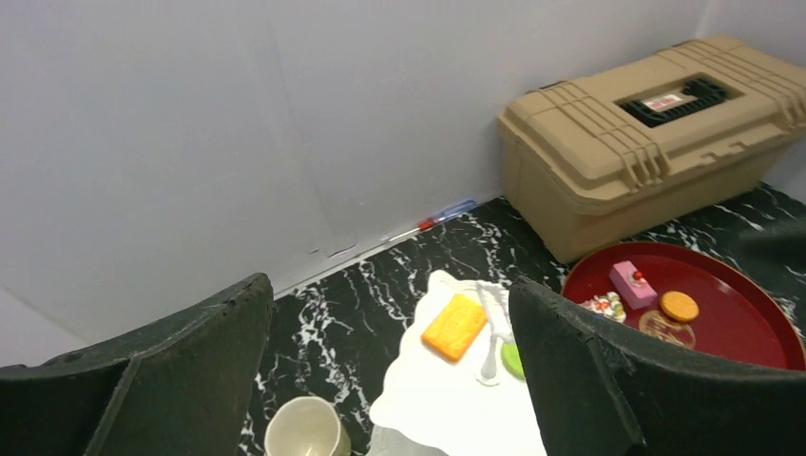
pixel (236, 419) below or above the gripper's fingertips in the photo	below
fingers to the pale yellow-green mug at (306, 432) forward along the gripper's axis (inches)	2
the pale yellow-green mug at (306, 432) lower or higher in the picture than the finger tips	lower
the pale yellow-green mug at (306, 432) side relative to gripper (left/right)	left
